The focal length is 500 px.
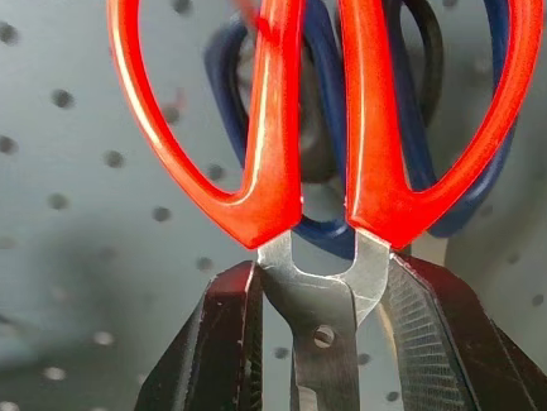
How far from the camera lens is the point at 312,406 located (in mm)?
99

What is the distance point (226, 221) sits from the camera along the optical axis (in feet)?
0.326

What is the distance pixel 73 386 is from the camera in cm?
20.2

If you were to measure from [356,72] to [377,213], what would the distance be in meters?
0.028

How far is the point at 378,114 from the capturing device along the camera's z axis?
0.096m

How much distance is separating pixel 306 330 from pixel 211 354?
3.3cm

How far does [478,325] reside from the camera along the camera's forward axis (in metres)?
0.073

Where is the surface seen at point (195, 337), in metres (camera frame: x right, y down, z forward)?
(-0.012, 0.020, 0.075)

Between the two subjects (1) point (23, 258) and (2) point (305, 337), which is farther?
(1) point (23, 258)

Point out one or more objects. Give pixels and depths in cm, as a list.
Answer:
- red-handled scissors (282,92): 9.6 cm

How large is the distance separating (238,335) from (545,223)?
0.173 m

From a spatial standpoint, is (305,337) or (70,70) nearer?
(305,337)

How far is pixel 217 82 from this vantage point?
0.159 metres

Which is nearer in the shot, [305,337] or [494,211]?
[305,337]

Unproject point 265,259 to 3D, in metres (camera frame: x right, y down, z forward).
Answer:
(-0.002, 0.011, 0.099)

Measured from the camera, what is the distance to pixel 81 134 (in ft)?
0.568

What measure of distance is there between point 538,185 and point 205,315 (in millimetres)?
167

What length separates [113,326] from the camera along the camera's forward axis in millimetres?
196
